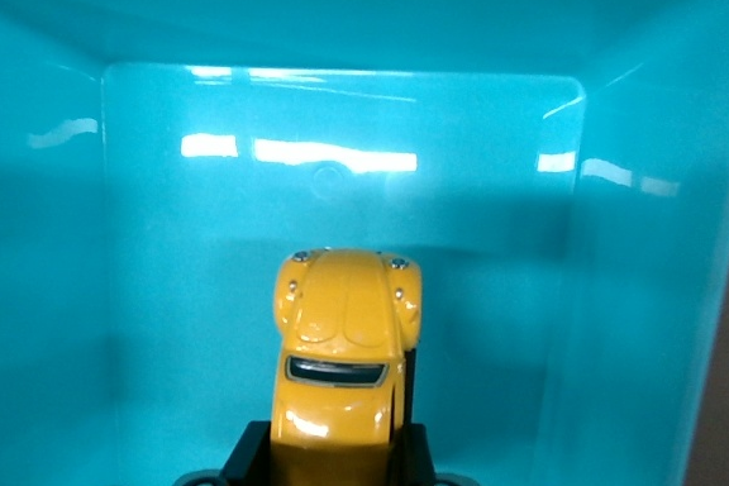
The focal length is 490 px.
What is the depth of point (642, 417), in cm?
15.0
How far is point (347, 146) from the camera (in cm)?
22.0
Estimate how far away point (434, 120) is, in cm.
21.4
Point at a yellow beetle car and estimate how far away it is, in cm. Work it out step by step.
Position in the image: (346, 303)
Opposite edges: (274, 407), (404, 413)
Size in pixels = √((404 - 274)² + (413 - 407)²) = 130 px
Real size ≈ 3.9 cm
Distance = focal length × real size / size in pixels = 490 × 3.9 / 130 = 14.7 cm
